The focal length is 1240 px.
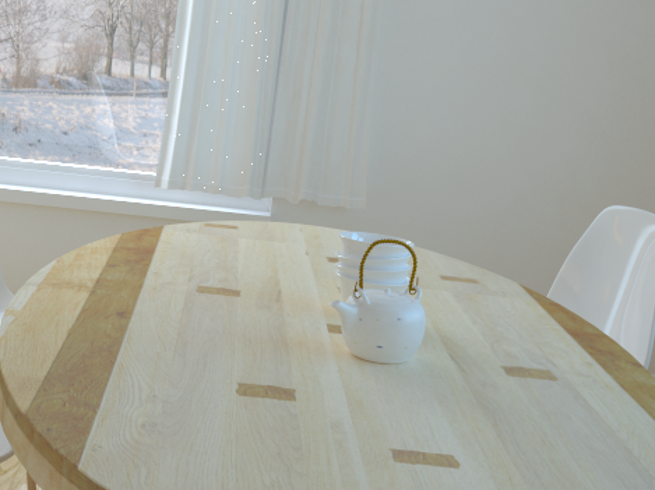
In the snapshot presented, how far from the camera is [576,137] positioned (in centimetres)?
473

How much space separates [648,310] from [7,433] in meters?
1.86

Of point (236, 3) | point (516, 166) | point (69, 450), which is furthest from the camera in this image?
point (516, 166)

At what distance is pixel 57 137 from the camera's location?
469 centimetres

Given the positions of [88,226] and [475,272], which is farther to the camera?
[88,226]

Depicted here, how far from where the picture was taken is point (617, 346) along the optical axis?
2514 mm

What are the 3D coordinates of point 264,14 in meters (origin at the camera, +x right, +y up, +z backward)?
(-0.23, 0.84, -4.44)

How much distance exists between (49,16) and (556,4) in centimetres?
192

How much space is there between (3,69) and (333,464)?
334cm

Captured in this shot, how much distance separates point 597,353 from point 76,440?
1165mm

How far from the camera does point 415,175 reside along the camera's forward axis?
471cm

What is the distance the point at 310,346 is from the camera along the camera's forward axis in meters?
2.23

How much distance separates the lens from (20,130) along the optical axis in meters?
4.67

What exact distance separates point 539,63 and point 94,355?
3.02 meters

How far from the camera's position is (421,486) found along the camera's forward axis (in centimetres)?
164

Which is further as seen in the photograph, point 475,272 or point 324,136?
point 324,136

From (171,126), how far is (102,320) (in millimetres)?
2409

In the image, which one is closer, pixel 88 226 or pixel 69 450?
pixel 69 450

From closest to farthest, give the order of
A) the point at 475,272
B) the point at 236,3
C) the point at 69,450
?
the point at 69,450 → the point at 475,272 → the point at 236,3

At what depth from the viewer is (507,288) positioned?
2.95 meters

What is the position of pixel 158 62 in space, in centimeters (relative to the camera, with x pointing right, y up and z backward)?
(-65, 70, -466)

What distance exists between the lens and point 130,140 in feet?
15.4

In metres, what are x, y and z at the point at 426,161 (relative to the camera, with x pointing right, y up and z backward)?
(0.37, 0.32, -4.70)
